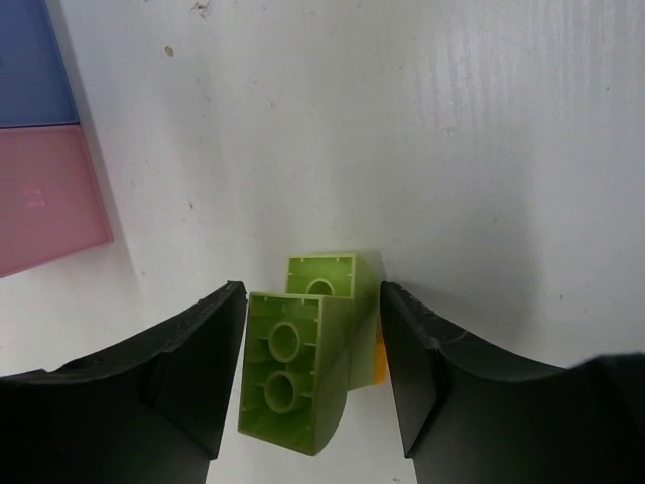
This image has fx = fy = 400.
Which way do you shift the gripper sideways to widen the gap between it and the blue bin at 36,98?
right
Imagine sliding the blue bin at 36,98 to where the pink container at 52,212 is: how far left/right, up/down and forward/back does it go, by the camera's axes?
0.2 centimetres to the right; 6.1 centimetres down; 0.9 centimetres forward
